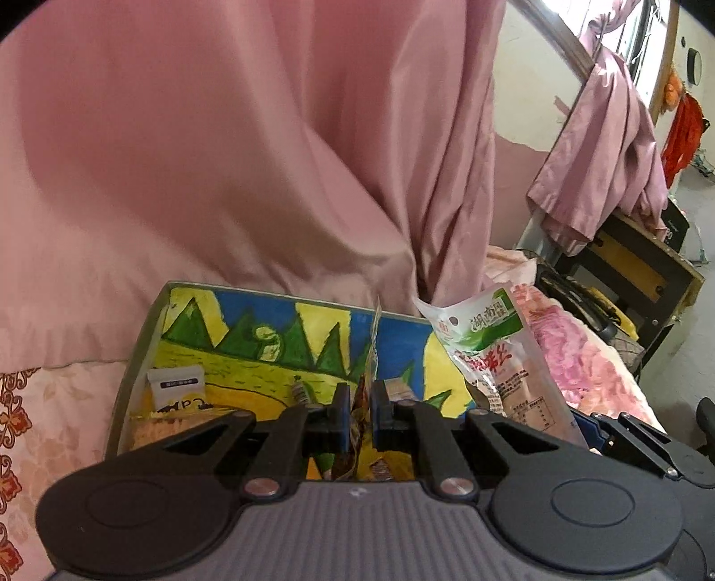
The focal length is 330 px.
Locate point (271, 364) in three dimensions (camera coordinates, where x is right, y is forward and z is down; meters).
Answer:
(-0.072, 0.263, 0.044)

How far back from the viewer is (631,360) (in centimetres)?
40.8

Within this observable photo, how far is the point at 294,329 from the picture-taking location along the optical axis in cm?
29.2

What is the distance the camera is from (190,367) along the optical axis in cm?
22.4

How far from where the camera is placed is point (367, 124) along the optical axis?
0.27m

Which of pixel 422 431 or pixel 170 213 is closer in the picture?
pixel 422 431

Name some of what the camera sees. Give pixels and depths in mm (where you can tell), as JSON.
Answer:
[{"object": "white-and-green snack pouch", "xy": [492, 353], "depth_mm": 200}, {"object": "thin orange snack packet", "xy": [369, 358]}, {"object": "small white packet", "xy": [174, 387], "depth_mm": 201}]

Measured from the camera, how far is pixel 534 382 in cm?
17.5

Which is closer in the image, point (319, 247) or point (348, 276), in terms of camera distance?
point (319, 247)

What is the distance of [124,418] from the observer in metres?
0.15

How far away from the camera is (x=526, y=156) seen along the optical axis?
0.53 meters

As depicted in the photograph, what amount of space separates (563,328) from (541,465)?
412 mm

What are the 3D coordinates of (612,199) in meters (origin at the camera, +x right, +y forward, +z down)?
(0.573, 0.556, -0.251)

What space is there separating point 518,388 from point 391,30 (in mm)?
293

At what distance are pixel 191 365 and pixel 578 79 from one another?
82.2 cm

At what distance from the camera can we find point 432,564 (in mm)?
39

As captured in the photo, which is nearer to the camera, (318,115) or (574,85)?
(318,115)

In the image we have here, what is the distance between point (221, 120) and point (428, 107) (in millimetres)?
197
